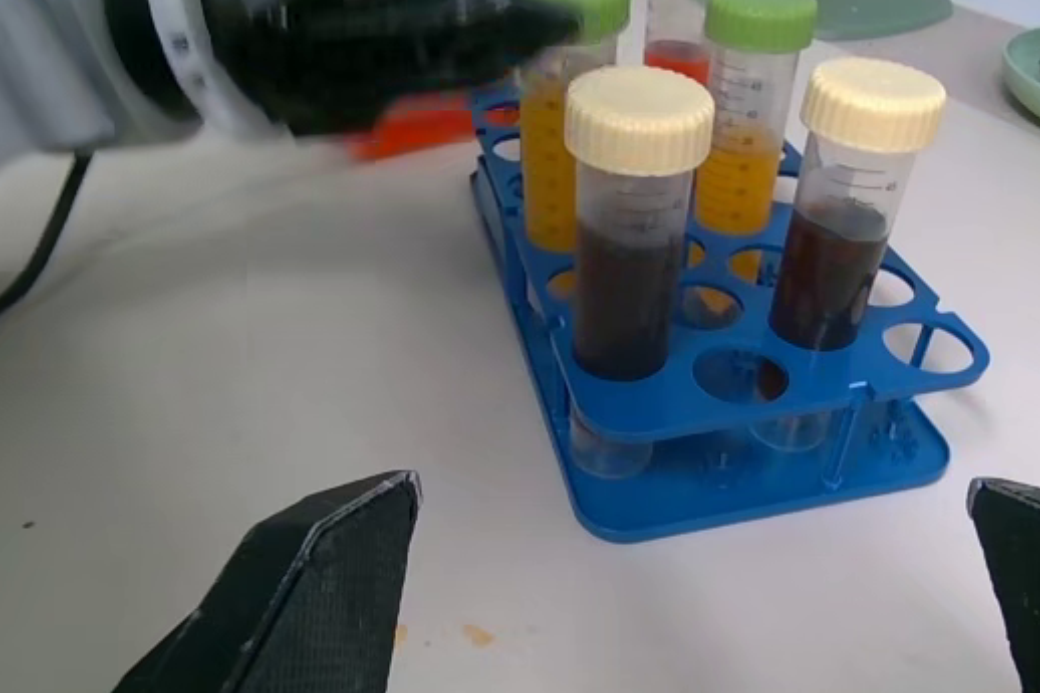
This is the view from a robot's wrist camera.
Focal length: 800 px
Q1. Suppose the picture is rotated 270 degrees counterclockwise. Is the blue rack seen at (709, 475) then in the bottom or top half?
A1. Bottom

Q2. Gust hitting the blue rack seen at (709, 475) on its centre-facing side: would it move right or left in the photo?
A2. Right

